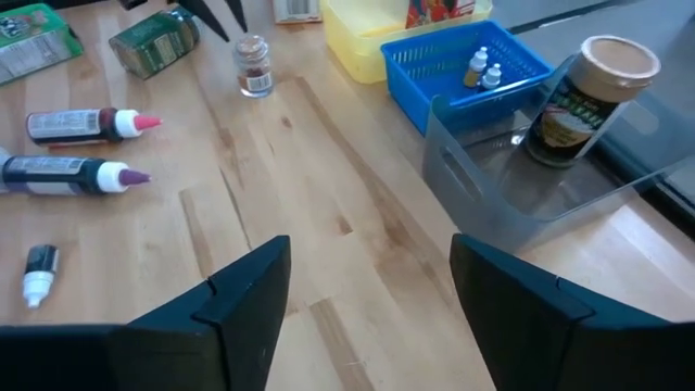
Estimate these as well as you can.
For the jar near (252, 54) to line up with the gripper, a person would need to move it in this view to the right.
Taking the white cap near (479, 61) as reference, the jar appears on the left side in the photo.
